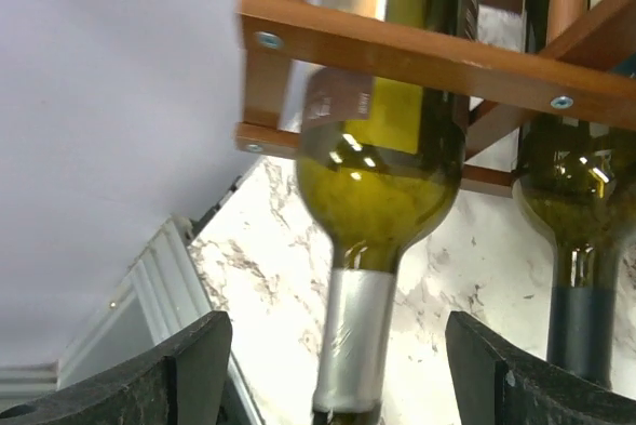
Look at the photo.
Could you estimate how far the wine bottle @ (373, 207) is from the fingertips of the gripper? Tell me briefly.
=> The fingertips are 5.5 centimetres from the wine bottle @ (373, 207).
Distance between end-effector fingertips and the wine rack @ (459, 67)? Tell me briefly.
=> Something like 9.2 centimetres.
